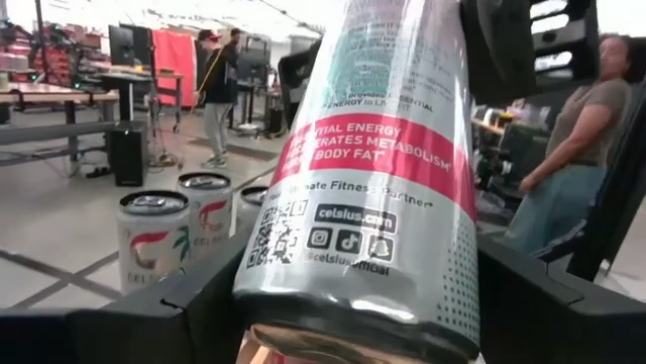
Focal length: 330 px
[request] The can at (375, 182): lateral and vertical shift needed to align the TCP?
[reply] right by 0.001 meters; up by 0.031 meters
